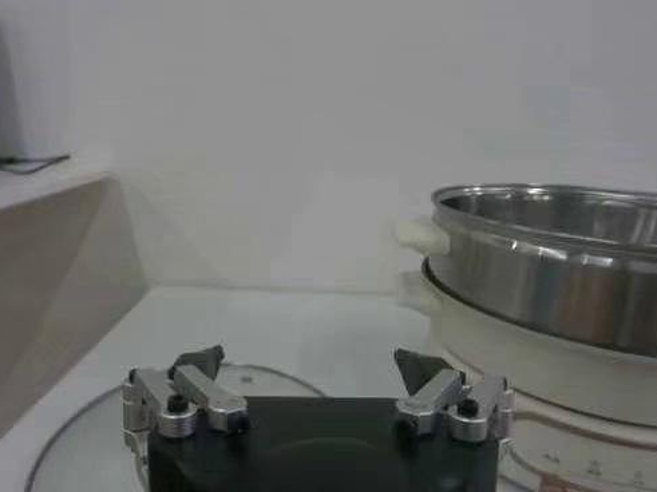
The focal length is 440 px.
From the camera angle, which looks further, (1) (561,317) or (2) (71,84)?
(2) (71,84)

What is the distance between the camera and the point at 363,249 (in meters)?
0.743

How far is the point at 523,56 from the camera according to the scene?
66.8 cm

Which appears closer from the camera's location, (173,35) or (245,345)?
(245,345)

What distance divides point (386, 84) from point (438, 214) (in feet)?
1.104

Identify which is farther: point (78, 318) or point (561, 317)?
point (78, 318)

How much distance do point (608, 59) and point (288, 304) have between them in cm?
59.6

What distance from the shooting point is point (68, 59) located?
2.195 ft

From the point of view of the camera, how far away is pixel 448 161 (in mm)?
707

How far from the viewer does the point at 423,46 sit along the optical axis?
665 millimetres

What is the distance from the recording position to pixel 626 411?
33.3 centimetres

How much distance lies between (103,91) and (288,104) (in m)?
0.301

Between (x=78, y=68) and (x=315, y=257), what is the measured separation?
0.490 m

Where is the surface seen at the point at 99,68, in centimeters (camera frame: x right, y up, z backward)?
(-36.5, 28.3, -67.3)

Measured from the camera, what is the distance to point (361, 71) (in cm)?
67.4

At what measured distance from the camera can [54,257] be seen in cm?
74.8

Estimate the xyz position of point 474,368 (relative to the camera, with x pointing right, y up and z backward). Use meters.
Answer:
(0.127, -0.107, -0.395)

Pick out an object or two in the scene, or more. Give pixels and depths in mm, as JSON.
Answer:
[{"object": "steamer", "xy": [586, 281], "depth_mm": 314}]
